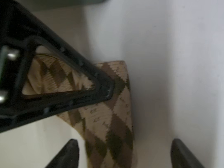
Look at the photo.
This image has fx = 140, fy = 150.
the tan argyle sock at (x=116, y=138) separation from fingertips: 11 mm
